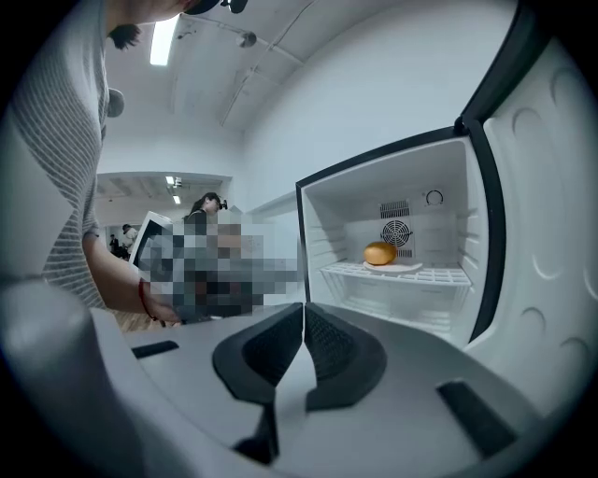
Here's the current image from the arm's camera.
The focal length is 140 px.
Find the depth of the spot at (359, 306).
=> 464 millimetres.
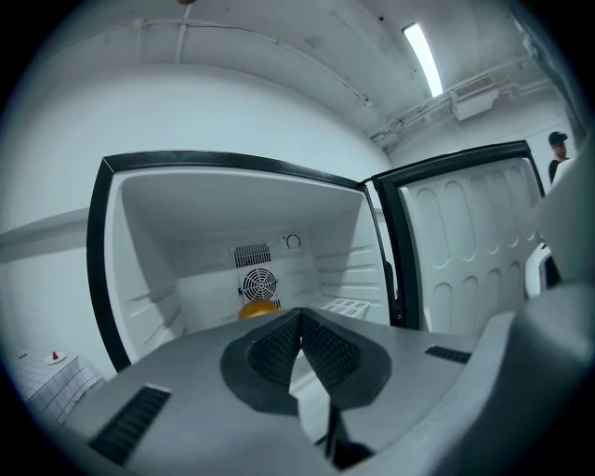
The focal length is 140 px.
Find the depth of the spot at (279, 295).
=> 352 millimetres.
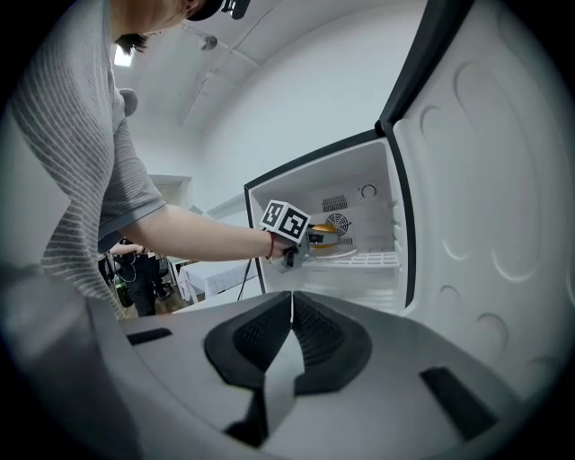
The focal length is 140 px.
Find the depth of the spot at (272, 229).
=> 266 millimetres.
